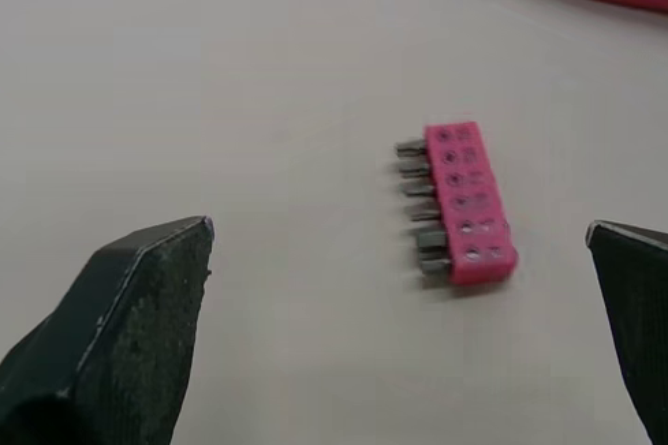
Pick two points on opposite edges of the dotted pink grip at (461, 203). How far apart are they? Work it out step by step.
Actual size ≈ 1.6 cm
Endpoints: (440, 208), (499, 196)
Size in pixels = √((499 - 440)² + (208 - 196)²) = 60 px
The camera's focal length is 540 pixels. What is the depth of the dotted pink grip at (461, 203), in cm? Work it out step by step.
Distance from the camera = focal length × actual size / size in pixels = 540 × 1.6 / 60 = 14.4 cm
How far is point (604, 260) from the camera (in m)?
0.093
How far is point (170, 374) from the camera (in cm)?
7.6
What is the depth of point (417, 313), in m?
0.140
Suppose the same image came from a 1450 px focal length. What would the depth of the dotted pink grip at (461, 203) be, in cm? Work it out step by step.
Distance from the camera = focal length × actual size / size in pixels = 1450 × 1.6 / 60 = 38.7 cm
